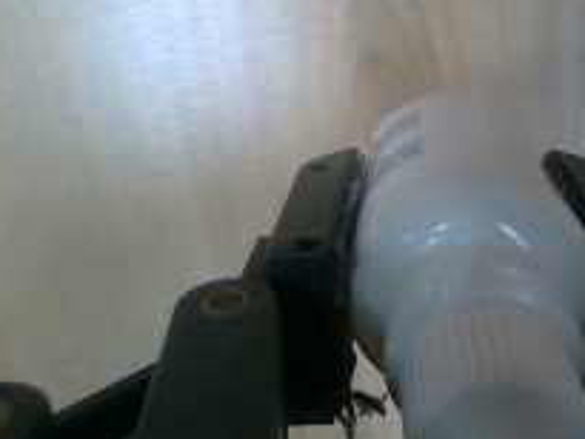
The spot at (529, 172) lies at roughly 8.0 centimetres from the camera.
From the viewpoint of this photo, the spot at (229, 7) is 13.1 centimetres away.
In camera coordinates, the spot at (246, 183) has a depth of 14.9 centimetres.
Of the spot at (301, 306) and the spot at (89, 166), the one farther from the camera is the spot at (89, 166).
The camera is separated from the spot at (261, 1) by 13.0 centimetres.
The camera sees the spot at (198, 55) at a depth of 13.7 centimetres.
The spot at (89, 166) and the spot at (229, 7) are 5.0 centimetres apart.
